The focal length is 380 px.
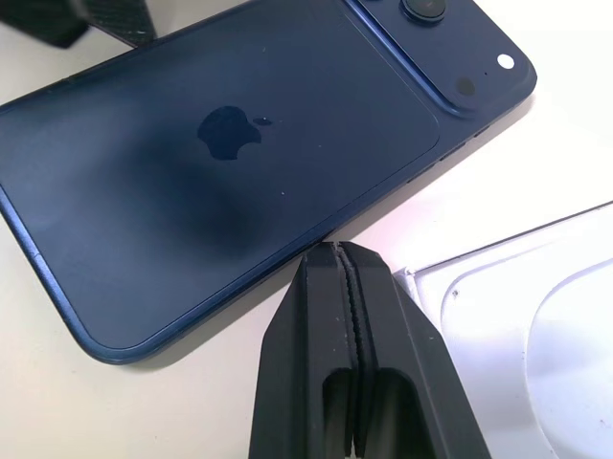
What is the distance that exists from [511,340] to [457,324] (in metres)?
0.014

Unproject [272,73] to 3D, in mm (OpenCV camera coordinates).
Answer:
(-8, -46, 110)

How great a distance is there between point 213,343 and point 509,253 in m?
0.083

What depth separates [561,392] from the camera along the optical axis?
0.299 ft

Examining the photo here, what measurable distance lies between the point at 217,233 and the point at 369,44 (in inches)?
3.08

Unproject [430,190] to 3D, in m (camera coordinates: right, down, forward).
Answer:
(0.036, -0.011, 0.105)

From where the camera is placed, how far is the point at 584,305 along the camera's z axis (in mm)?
97

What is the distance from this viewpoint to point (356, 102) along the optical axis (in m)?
0.111

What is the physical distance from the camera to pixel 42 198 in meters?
0.086

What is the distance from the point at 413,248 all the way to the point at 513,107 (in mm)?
68

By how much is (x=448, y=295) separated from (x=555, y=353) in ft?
0.098

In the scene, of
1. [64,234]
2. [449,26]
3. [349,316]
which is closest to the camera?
[349,316]

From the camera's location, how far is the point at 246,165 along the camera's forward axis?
10.1cm

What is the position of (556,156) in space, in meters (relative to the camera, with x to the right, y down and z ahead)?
(0.087, -0.025, 0.128)

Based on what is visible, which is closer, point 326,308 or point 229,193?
point 326,308

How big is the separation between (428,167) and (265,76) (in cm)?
5.4

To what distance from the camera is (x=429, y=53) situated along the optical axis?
0.118 meters

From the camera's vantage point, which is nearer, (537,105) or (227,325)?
(227,325)

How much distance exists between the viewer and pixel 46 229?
8.7cm

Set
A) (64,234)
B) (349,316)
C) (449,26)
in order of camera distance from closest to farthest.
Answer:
(349,316)
(64,234)
(449,26)

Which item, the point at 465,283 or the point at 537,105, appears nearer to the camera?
the point at 465,283

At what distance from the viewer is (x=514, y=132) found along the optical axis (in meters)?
0.131

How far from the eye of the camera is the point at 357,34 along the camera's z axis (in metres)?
0.121
